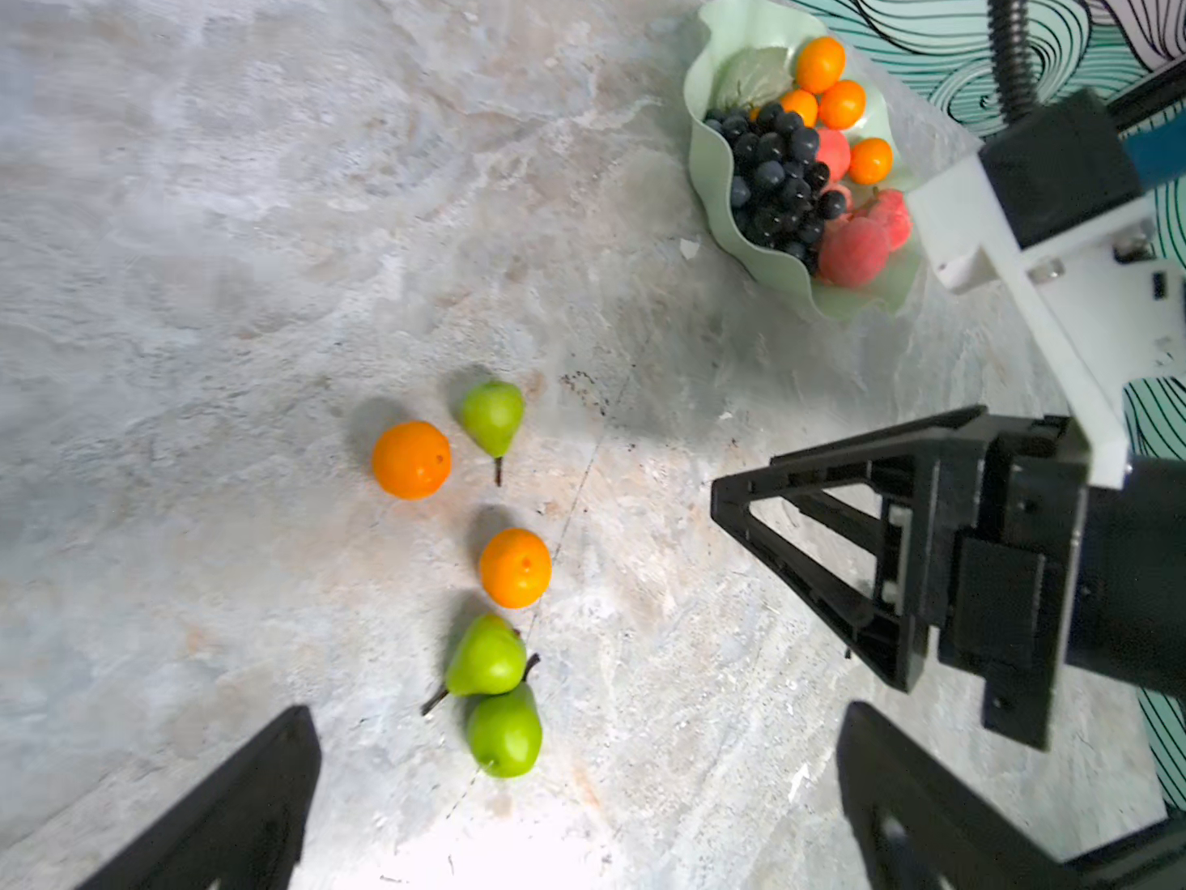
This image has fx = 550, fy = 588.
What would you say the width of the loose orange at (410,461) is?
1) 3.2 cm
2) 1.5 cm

1

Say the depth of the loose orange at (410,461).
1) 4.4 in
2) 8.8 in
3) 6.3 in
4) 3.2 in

2

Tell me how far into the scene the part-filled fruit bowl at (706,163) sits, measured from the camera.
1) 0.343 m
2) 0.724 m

1

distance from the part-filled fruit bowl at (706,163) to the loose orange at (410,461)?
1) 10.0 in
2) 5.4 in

1

